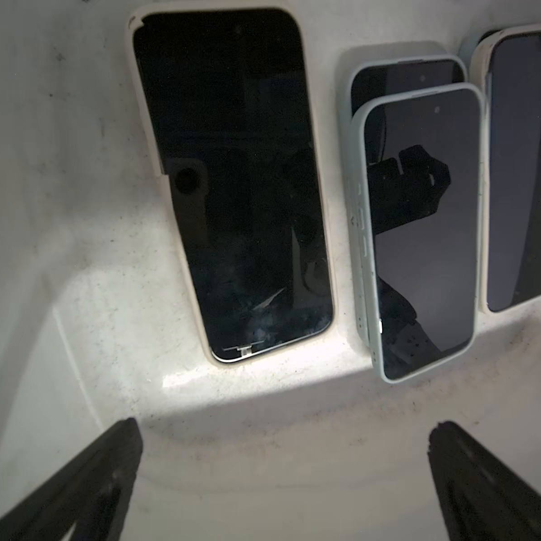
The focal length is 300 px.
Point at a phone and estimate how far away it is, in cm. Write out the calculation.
Pixel: (220, 62)
Opposite edges: (170, 190), (317, 168)
Size in pixels = sqrt((317 - 170)^2 + (190 - 168)^2) = 149 px
Actual size: about 6.9 cm
Depth = focal length * actual size / size in pixels = 300 * 6.9 / 149 = 13.9 cm
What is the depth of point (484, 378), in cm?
23.2
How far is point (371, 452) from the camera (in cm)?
19.0
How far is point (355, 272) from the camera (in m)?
0.177
